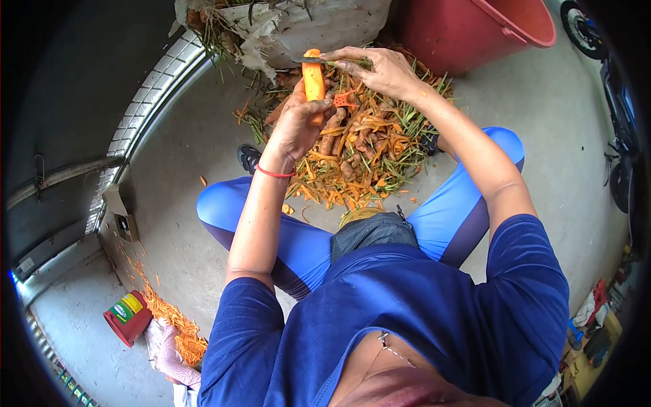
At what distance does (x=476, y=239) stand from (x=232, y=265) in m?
0.478

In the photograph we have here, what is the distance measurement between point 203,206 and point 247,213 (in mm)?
115

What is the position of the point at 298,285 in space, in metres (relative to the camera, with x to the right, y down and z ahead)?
(-0.061, 0.172, 0.419)

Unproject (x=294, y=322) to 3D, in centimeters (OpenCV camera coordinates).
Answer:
(-3.8, 13.8, 21.4)

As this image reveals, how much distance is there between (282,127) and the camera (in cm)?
27.1

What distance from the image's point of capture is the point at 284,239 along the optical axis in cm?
42.1

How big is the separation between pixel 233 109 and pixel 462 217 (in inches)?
36.21

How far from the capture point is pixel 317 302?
0.245 meters

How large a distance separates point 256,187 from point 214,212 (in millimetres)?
107

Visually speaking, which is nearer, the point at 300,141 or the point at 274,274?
the point at 300,141

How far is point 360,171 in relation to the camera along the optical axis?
73.3 cm

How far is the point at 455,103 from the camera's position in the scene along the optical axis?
66.5 cm

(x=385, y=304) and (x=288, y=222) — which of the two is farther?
(x=288, y=222)

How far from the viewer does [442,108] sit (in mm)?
246

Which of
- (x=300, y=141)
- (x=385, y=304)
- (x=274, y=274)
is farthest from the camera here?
(x=274, y=274)

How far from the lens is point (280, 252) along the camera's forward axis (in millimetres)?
404

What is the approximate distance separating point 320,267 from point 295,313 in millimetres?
210

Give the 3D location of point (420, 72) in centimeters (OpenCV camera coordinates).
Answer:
(35.3, -49.7, 61.2)

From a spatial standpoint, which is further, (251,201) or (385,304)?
(251,201)

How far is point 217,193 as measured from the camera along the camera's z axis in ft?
1.125

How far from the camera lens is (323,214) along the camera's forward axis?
87.7 centimetres

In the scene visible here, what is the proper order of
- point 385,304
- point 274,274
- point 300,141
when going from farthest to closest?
point 274,274
point 300,141
point 385,304

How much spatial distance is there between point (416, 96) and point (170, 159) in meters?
1.180
